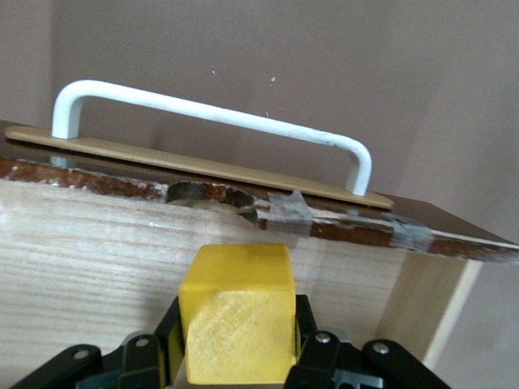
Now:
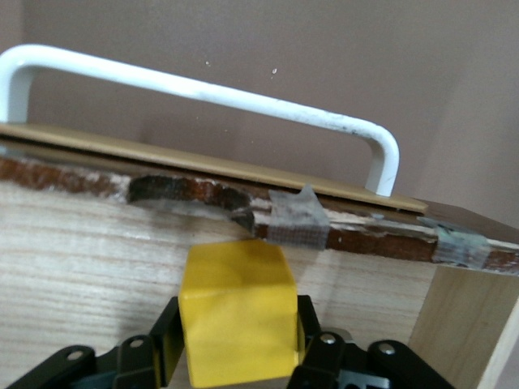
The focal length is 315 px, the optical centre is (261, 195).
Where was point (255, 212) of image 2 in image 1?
[258, 210]
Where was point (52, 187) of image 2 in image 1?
[113, 193]
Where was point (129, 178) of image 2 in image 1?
[167, 186]
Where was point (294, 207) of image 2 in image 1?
[286, 206]
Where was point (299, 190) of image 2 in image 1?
[291, 191]
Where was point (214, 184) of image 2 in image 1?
[226, 187]
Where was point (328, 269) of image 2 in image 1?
[316, 253]
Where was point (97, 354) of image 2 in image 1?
[125, 322]
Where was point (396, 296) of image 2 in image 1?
[372, 276]
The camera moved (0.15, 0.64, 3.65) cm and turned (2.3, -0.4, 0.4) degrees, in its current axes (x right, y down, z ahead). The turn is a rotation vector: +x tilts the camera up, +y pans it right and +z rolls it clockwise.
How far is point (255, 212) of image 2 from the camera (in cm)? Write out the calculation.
Match in image 1: (258, 210)
Lens distortion: small
Corrected for the turn = (258, 210) rotated by (-2.3, 0.4, -0.4) degrees = (260, 223)
Disparity in y = 223 - 212 = 11 px
Pixels from centre = 223 - 195 = 28 px
Depth = (focal length · move down - pixels from centre · move ahead) / disparity = (315 · 0.64 - 28 · 3.65) / 11 = (201.6 - 102.2) / 11 = 99.4 / 11 = 9.0 cm
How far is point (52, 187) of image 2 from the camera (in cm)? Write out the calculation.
Match in image 1: (113, 193)
Lens distortion: small
Corrected for the turn = (113, 193) rotated by (-2.3, 0.4, -0.4) degrees = (116, 207)
Disparity in x = 116 - 52 = 64 px
Pixels from centre = 116 - 261 = -145 px
Depth = (focal length · move right - pixels from centre · move ahead) / disparity = (315 · 0.15 - (-145) · 3.65) / 64 = (47.25 - (-529.25)) / 64 = 576.5 / 64 = 9.0 cm
